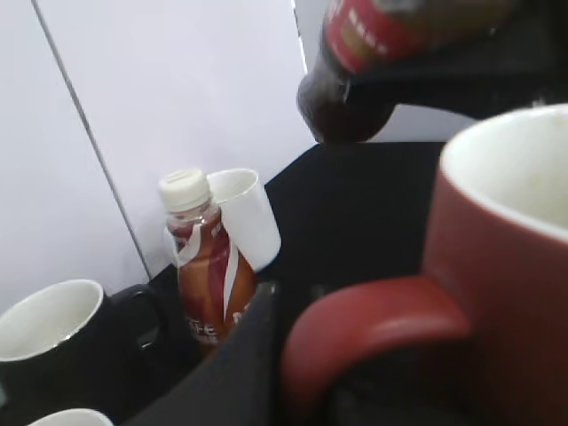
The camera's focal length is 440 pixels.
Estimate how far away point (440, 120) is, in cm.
62.8
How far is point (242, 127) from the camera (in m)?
0.578
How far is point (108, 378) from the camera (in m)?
0.297
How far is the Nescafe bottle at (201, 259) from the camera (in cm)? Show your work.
True size ~ 4.2 cm
Opposite edges: (177, 266), (238, 251)
Size in the image = sqrt((238 - 177)**2 + (266 - 251)**2) = 63 px
Depth = focal length * true size / size in the image = 440 * 4.2 / 63 = 29.3 cm
